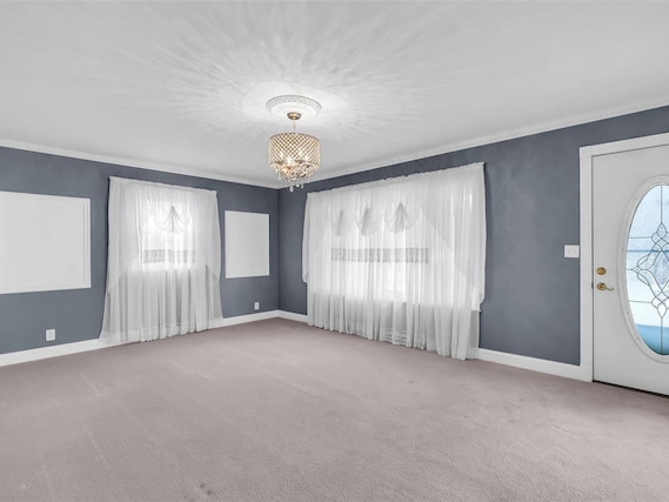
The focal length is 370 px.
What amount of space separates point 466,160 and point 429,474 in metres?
3.52

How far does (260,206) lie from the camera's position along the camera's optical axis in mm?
6887

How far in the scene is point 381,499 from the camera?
1.95 meters

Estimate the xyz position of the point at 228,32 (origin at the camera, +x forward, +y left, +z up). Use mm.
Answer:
(2188, 617, 1279)

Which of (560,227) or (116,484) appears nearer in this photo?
(116,484)

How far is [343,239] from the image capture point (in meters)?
5.86

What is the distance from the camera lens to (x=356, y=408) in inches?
120

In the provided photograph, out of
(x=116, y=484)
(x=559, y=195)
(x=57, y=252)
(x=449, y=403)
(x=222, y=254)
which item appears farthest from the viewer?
(x=222, y=254)

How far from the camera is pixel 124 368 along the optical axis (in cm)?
415

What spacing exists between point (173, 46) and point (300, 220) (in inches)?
177

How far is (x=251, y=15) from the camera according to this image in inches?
80.3

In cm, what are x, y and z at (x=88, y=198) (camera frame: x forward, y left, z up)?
(494, 321, 69)

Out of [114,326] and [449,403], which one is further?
[114,326]

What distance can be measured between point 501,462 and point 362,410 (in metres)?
1.09

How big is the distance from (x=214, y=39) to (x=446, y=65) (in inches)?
60.3

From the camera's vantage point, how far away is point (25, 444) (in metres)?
2.55

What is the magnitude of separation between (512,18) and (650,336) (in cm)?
300

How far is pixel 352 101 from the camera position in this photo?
10.3ft

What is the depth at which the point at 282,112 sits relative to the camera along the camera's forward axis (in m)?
3.26

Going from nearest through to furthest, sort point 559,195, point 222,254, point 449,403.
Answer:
point 449,403 → point 559,195 → point 222,254

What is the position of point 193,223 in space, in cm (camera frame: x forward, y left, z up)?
(586, 220, 42)

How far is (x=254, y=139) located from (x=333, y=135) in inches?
35.3

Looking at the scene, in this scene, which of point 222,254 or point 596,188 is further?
point 222,254
